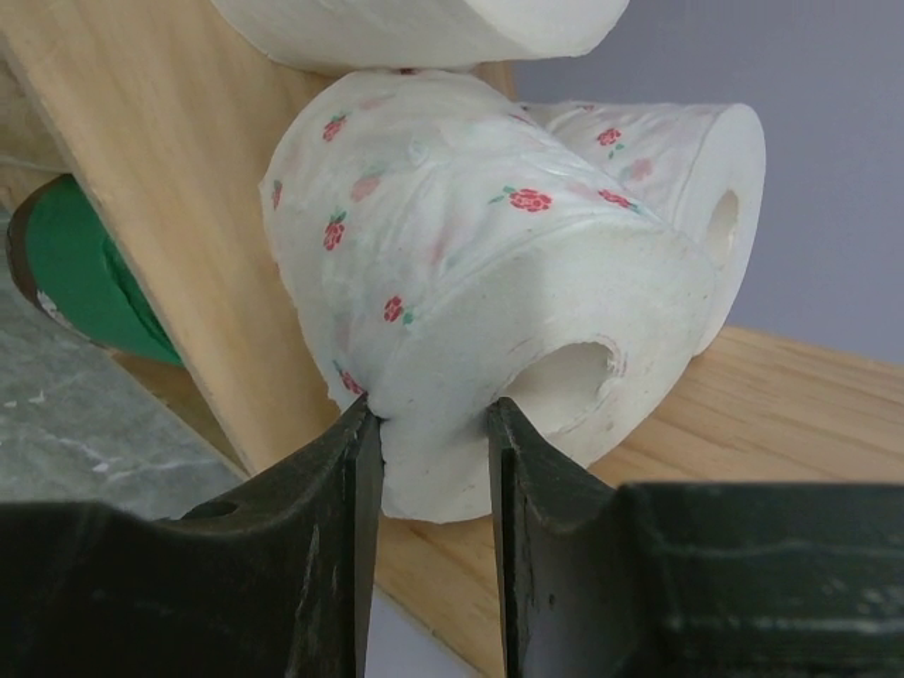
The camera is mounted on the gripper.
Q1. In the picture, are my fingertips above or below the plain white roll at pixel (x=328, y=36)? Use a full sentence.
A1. The fingertips appear below the plain white roll at pixel (x=328, y=36) in the picture.

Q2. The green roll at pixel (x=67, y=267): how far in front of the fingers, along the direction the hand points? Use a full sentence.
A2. Counting only the direction the gripper points, the green roll at pixel (x=67, y=267) is ahead of the jaw tips by 11.5 centimeters.

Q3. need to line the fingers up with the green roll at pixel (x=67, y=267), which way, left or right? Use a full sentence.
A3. To line up with the green roll at pixel (x=67, y=267), the gripper must shift left.

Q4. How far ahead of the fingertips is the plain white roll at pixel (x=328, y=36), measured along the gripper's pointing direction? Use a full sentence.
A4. The approach depth from the fingertips to the plain white roll at pixel (x=328, y=36) is about 9.0 centimeters.

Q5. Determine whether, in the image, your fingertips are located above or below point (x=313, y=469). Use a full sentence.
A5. The fingertips appear above point (x=313, y=469) in the image.

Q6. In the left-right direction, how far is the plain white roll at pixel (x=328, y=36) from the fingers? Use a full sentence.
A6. Lining my fingers up with the plain white roll at pixel (x=328, y=36) takes a sideways move of 3.7 centimeters to the left.

